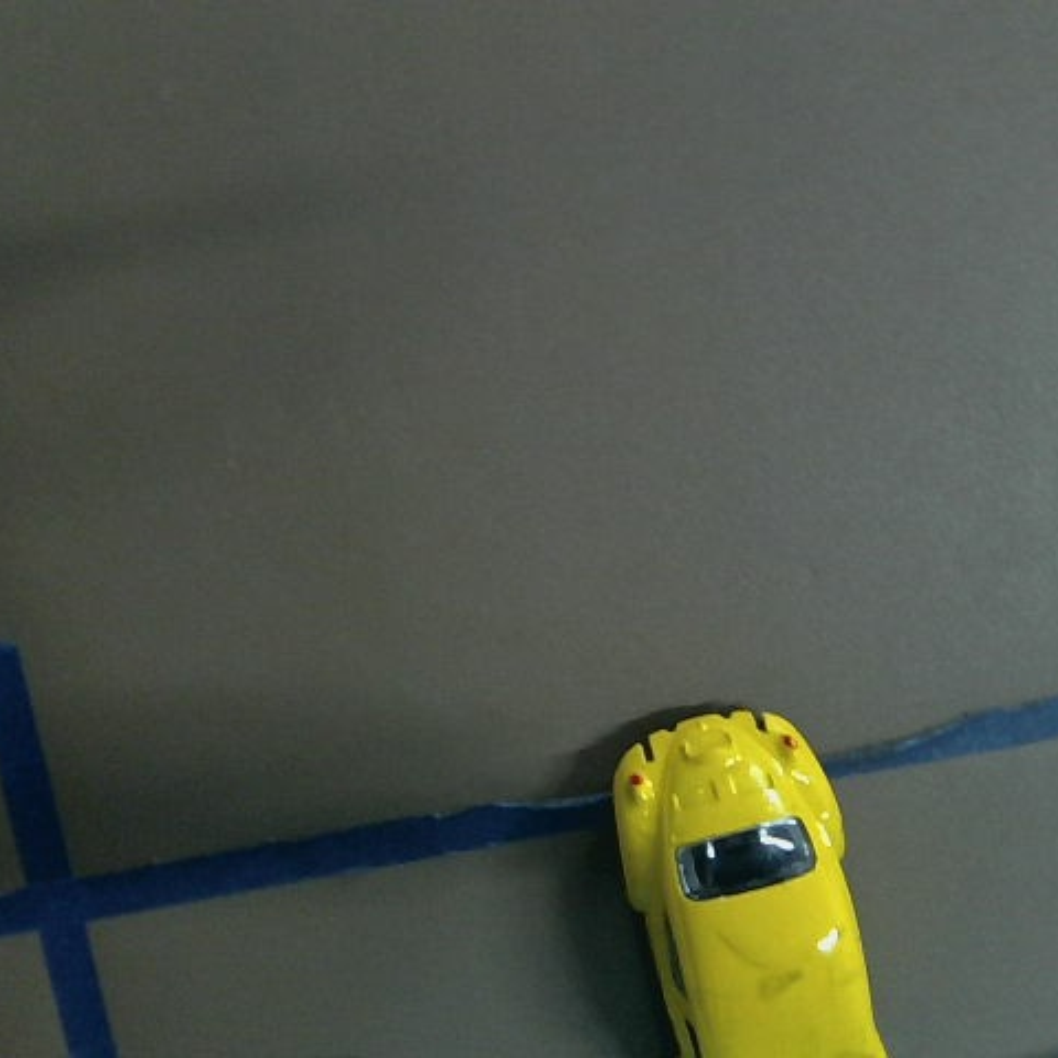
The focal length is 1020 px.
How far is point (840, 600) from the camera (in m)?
0.226
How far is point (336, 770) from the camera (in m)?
0.220
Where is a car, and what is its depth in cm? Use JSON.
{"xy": [728, 821], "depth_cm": 19.8}
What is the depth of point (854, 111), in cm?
21.6
